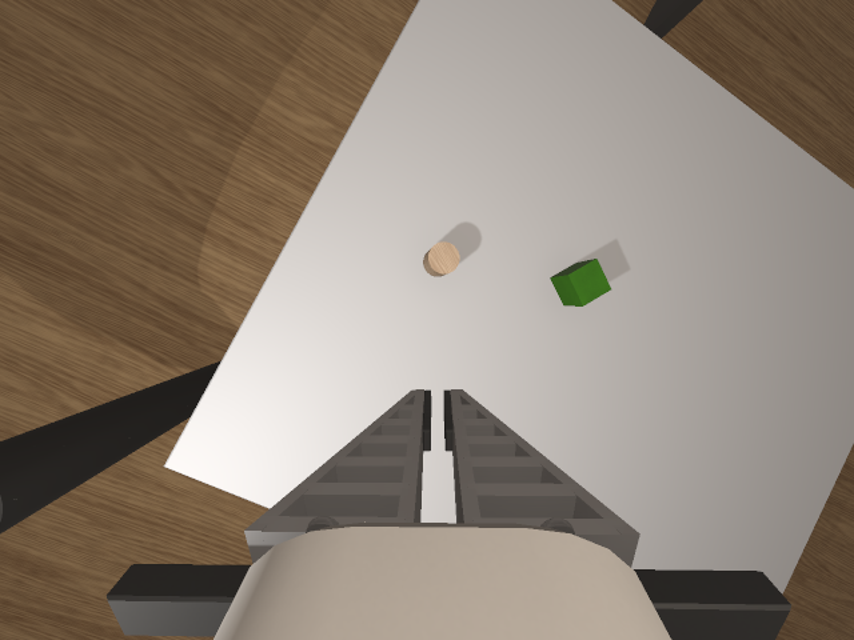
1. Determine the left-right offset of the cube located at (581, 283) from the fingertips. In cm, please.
I'd say 16.7 centimetres right.
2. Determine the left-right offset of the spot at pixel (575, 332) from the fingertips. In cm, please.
I'd say 18.1 centimetres right.
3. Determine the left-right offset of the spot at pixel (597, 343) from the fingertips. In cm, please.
I'd say 21.1 centimetres right.
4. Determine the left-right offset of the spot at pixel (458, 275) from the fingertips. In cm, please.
I'd say 2.7 centimetres right.
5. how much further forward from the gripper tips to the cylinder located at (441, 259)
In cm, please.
It's 26.7 centimetres.
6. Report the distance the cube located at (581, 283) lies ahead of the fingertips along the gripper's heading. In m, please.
About 0.286 metres, forward only.
